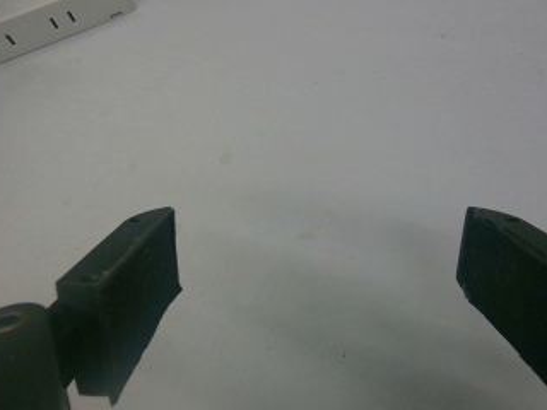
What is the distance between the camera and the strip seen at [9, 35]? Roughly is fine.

26 centimeters, roughly.

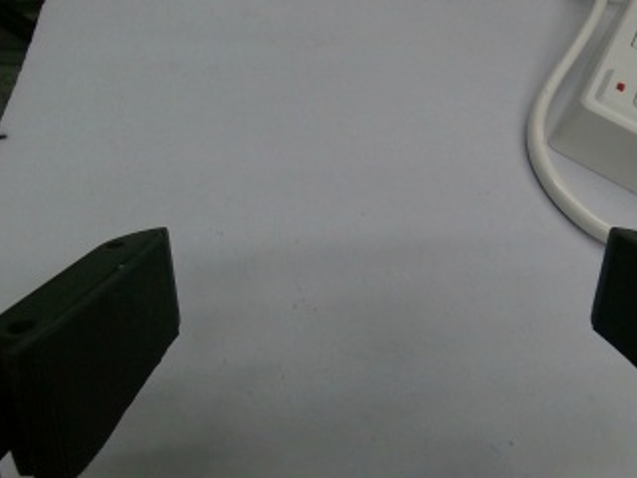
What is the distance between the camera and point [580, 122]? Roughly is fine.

17 centimeters, roughly.

